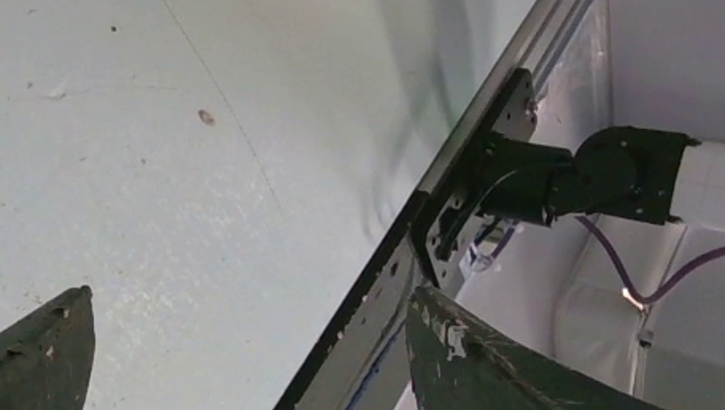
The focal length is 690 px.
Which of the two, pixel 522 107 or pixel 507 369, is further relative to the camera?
pixel 522 107

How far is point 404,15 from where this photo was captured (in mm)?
449

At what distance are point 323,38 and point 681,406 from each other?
0.667 m

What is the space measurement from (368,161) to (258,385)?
0.516 ft

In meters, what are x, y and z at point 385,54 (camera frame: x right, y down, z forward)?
(0.013, -0.094, 0.439)

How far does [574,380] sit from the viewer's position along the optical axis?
0.318 ft

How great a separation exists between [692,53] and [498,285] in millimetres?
339

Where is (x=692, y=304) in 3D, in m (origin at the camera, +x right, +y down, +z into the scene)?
(0.364, 0.112, 0.827)

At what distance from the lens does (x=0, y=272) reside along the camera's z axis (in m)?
0.242

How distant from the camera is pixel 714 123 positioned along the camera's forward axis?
33.00 inches

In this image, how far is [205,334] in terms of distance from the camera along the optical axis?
1.149 feet

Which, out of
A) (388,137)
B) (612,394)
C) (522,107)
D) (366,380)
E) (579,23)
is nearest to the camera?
(612,394)

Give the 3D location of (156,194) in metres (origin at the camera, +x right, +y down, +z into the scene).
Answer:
(-0.094, -0.005, 0.301)

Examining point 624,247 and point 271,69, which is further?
point 624,247

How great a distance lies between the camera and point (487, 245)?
24.47 inches

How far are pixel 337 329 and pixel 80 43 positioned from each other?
27.1 centimetres

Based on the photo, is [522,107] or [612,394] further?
[522,107]

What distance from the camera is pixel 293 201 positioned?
15.31 inches

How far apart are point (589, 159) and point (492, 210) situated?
86mm

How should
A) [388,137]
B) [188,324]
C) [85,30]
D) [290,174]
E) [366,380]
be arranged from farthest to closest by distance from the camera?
[366,380] > [388,137] > [290,174] > [188,324] > [85,30]

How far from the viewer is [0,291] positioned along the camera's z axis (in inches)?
9.59

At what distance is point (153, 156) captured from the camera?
29.5 cm

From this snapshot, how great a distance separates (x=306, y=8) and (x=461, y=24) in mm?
187
